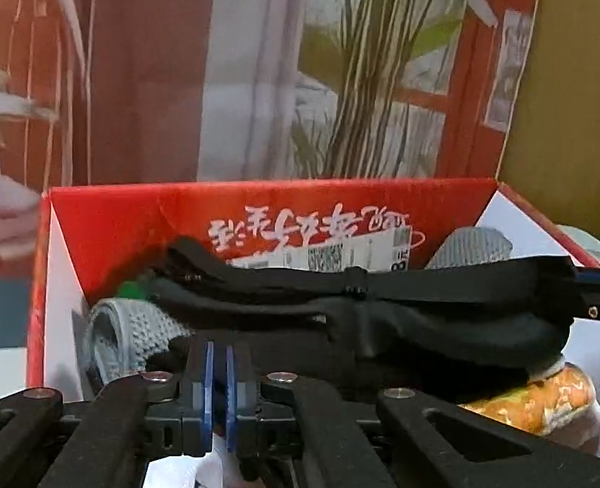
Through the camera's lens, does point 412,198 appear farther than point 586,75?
No

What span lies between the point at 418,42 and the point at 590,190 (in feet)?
1.106

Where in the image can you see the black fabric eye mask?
[407,322]

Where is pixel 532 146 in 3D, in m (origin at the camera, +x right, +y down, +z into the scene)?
(0.296, -0.117, 0.624)

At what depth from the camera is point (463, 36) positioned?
1.737ft

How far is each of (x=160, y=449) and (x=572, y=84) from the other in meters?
0.655

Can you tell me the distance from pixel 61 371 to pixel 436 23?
484 millimetres

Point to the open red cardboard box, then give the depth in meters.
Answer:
(96, 214), 0.262 meters

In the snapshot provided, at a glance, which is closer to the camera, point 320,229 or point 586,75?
point 320,229

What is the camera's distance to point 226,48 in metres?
0.452

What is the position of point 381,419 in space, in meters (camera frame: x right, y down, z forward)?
(0.015, 0.031, 0.093)

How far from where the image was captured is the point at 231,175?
20.70 inches

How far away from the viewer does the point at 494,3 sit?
1.703 feet

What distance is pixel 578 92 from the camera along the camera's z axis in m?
0.589

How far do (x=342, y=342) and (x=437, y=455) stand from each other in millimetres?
143

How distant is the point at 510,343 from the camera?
0.215 metres

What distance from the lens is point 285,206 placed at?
0.302 metres

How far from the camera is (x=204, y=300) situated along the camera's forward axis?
0.759 feet

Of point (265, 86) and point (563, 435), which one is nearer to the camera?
point (563, 435)
